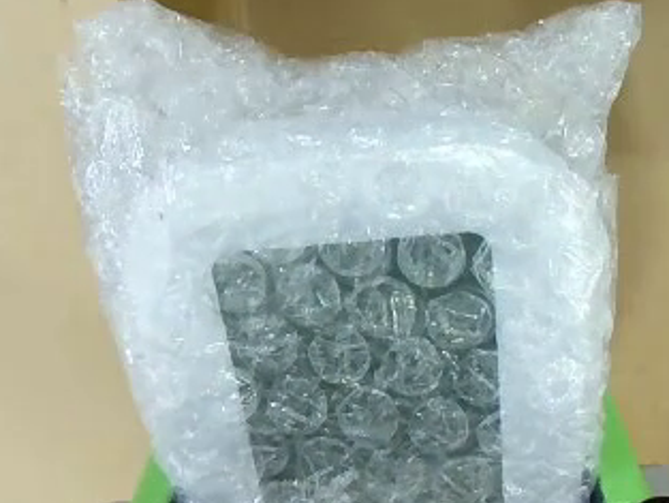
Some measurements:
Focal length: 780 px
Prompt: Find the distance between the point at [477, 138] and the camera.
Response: Somewhere near 0.097 meters.

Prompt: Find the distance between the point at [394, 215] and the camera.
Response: Somewhere near 0.099 meters.

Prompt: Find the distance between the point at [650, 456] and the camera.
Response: Somewhere near 0.295 meters.

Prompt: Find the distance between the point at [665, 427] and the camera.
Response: Somewhere near 0.288 meters.

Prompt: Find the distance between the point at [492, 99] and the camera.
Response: Somewhere near 0.105 meters.

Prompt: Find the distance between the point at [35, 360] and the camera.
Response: Somewhere near 0.218 meters.

